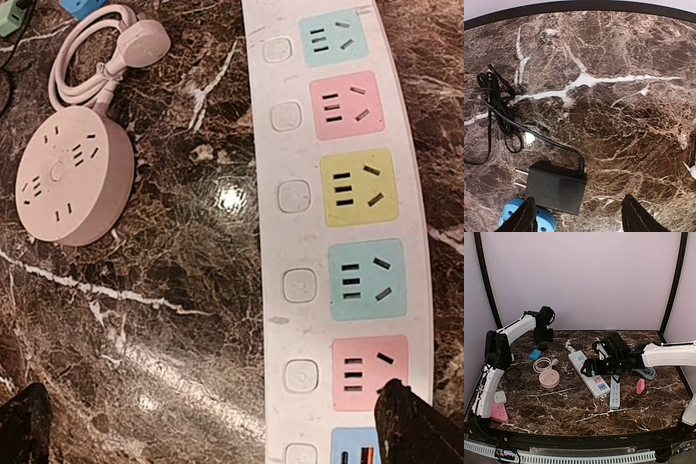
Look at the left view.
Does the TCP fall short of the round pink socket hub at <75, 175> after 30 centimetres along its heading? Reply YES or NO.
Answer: NO.
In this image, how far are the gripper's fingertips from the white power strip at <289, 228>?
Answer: 3.9 inches.
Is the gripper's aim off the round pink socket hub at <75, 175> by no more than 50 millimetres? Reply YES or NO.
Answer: NO.
